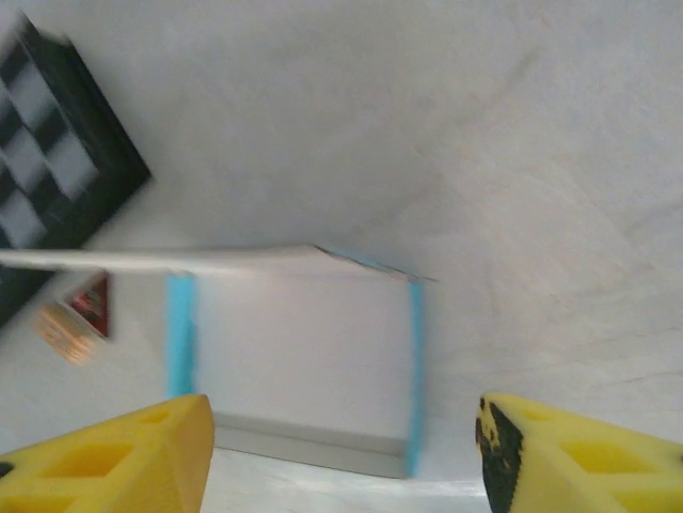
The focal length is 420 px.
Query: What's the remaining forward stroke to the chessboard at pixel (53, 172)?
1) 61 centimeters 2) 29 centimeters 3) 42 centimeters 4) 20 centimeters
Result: 2
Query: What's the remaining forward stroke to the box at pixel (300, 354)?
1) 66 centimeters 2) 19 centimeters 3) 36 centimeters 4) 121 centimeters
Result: 2
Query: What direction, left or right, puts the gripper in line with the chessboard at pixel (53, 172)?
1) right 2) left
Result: 2
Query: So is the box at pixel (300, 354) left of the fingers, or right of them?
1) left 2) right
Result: 1
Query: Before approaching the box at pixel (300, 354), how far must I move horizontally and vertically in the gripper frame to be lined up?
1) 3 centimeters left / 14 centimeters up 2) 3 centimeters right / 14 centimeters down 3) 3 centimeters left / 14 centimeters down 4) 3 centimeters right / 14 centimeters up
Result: 3
